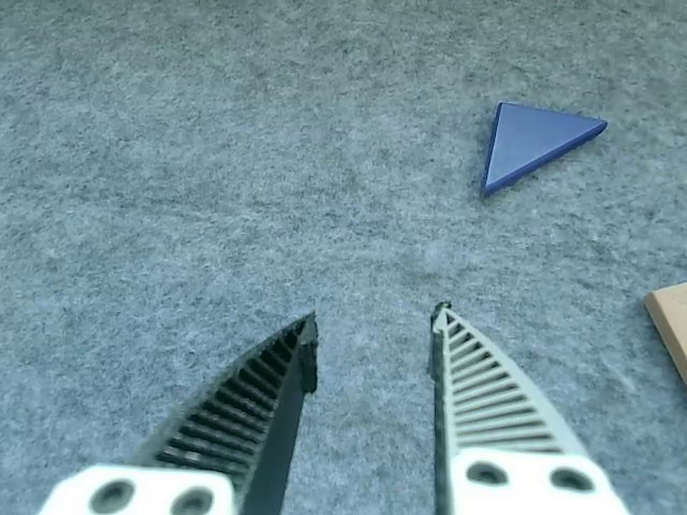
Input: Camera-wise, the point at x=519, y=350 or the point at x=120, y=118, which is closer?
Output: the point at x=519, y=350
Input: Depth of the point at x=473, y=322 from the viewer?
Output: ~19.1 centimeters
Input: What's the camera depth reading for the point at x=334, y=357?
Output: ~19.0 centimeters
Input: Tell me how far it is between the point at x=556, y=325 and the point at x=265, y=220.
Output: ~12.8 centimeters
Input: is the point at x=556, y=325 more distant from the lens than the point at x=265, y=220
Answer yes or no.
Output: no
Input: Estimate how far from the lens the point at x=140, y=343 is.
Output: ~19.9 centimeters
Input: How much distance lies between the point at x=334, y=357 and the point at x=120, y=118, point to point?
Output: ~16.7 centimeters
